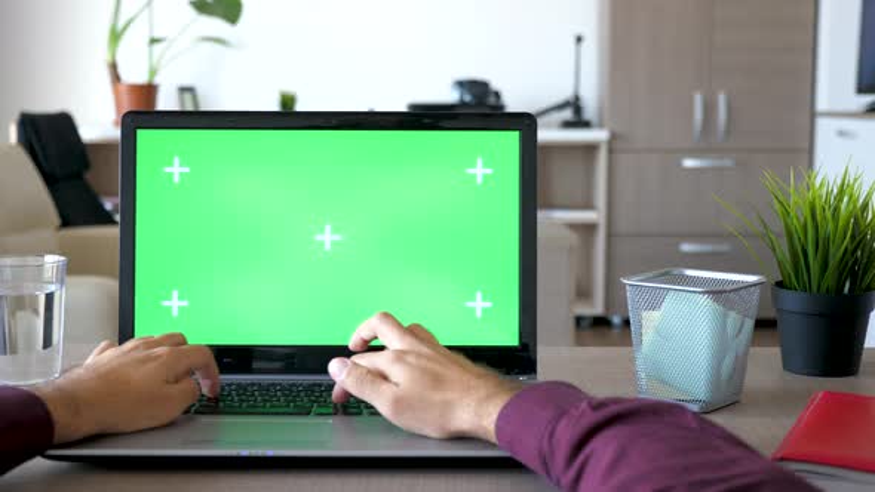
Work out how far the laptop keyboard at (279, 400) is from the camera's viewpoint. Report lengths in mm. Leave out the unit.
1512
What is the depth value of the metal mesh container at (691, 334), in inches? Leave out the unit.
59.2
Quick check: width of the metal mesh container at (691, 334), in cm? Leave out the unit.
10.3
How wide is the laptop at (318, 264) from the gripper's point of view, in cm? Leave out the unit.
38.4
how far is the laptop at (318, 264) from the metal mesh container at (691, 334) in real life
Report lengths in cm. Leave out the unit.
34.5
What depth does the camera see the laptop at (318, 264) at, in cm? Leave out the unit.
160.2
